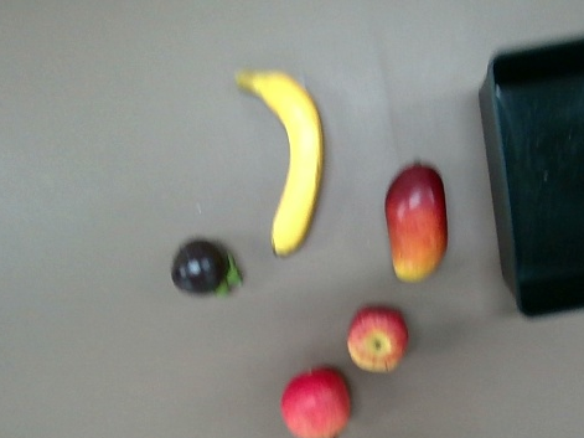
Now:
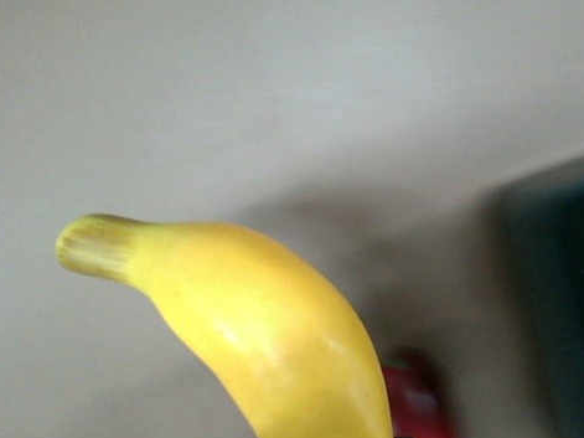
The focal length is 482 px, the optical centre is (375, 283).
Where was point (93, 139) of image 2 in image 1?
[281, 24]
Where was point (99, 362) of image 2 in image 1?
[253, 151]
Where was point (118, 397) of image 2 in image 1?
[258, 174]
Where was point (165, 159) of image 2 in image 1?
[316, 40]
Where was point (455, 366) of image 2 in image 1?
[452, 187]
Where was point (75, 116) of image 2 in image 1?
[275, 10]
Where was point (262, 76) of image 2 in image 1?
[374, 4]
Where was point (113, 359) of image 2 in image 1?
[261, 150]
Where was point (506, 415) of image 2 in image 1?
[477, 225]
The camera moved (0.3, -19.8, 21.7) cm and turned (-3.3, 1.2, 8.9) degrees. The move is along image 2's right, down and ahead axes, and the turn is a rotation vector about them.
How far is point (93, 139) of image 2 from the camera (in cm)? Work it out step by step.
In image 1: (281, 24)
Lens distortion: small
Without the rotation = (281, 24) rotated by (3.3, -1.2, -8.9) degrees = (225, 5)
Parallax in y = 5 - 139 = -134 px
Pixels from centre = 5 - 283 = -278 px
Depth = (focal length * move down - pixels from centre * move ahead) / parallax = (482 * (-19.8) - (-278) * 21.7) / (-134) = (-9543.6 - (-6032.6)) / (-134) = -3511 / (-134) = 26.2 cm
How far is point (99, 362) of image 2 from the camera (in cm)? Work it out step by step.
In image 1: (253, 151)
Lens distortion: small
Without the rotation = (253, 151) rotated by (3.3, -1.2, -8.9) degrees = (218, 142)
Parallax in y = 142 - 362 = -220 px
Pixels from centre = 142 - 283 = -141 px
Depth = (focal length * move down - pixels from centre * move ahead) / parallax = (482 * (-19.8) - (-141) * 21.7) / (-220) = (-9543.6 - (-3059.7)) / (-220) = -6483.9 / (-220) = 29.5 cm
